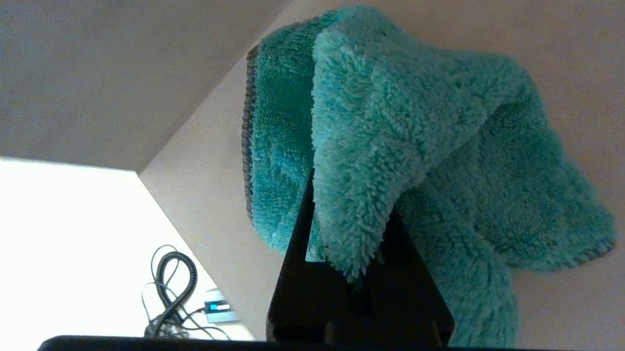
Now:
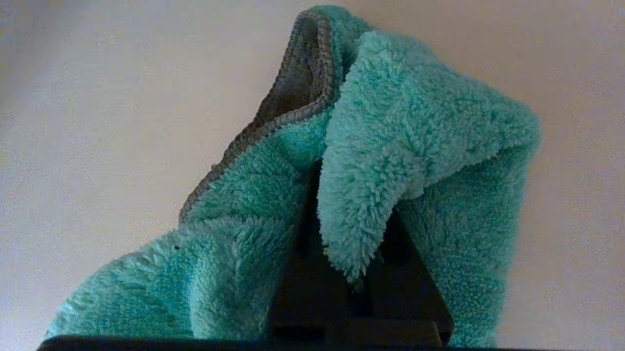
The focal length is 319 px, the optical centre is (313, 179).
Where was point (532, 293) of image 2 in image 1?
out of view
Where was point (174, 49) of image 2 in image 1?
out of view
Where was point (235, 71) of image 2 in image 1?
out of view
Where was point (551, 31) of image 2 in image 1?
out of view
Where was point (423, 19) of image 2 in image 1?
out of view
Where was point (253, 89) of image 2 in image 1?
out of view
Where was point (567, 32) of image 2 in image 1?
out of view
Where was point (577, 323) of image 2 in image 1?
out of view
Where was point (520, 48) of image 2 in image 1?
out of view
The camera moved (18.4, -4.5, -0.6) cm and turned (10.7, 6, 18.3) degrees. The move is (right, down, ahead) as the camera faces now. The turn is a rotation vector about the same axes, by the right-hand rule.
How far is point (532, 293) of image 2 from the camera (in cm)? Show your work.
Same point in image 1: out of view, so can't triangulate
Depth ≈ 11.4 cm
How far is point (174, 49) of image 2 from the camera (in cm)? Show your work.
Same point in image 1: out of view, so can't triangulate
Depth ≈ 16.6 cm
